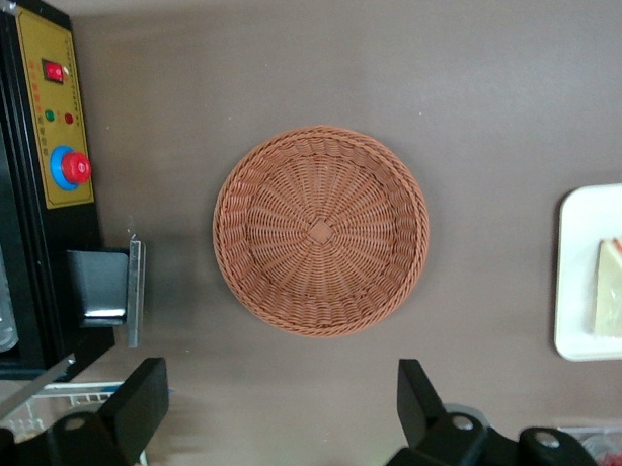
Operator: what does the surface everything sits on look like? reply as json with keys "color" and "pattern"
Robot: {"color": "grey", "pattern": "plain"}
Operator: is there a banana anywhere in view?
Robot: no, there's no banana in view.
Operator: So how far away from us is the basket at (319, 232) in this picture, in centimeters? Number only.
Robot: 57.4
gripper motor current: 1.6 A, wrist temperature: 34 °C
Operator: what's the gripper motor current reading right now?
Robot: 1.6 A
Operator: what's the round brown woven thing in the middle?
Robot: a wicker basket
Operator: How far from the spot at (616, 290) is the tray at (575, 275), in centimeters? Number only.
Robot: 6.5
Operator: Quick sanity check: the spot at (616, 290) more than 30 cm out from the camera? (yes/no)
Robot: yes
